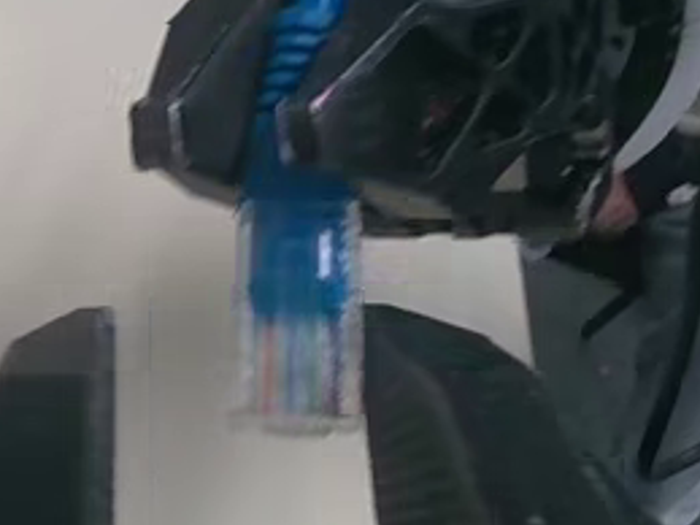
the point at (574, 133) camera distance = 15.8cm.
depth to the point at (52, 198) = 33.0cm.
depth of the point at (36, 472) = 6.9cm.
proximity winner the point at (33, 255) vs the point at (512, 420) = The point at (512, 420).
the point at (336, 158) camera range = 10.6cm.
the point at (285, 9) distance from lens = 11.5cm.
